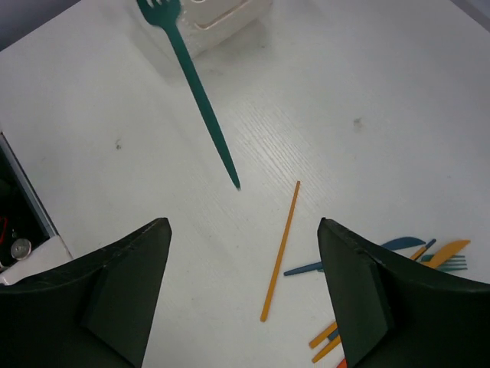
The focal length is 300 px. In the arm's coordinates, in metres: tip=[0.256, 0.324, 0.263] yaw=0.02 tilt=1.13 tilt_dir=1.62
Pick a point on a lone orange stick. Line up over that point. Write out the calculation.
Lone orange stick: at (280, 253)
Spot straight below the gripper: (257, 252)
Gap right in the picture ≈ 0.030 m
Gap up in the picture ≈ -0.002 m
Picture right, in the arm's axes = (cos(yaw), sin(yaw)) = (cos(0.02), sin(0.02)) = (1.000, 0.020)
Picture up, in the arm's axes = (-sin(yaw), cos(yaw)) = (-0.020, 1.000)
Move = gap right · picture right + gap up · picture up = 0.030 · (1.000, 0.020) + (-0.002) · (-0.020, 1.000) = (0.030, -0.001) m
Target = tip + move = (0.256, 0.324) + (0.030, -0.001) = (0.286, 0.323) m
Distance to move = √(0.030² + (-0.001)²) = 0.030 m
Already lined up (within 0.02 m)? 0.030 ≥ 0.02, so no
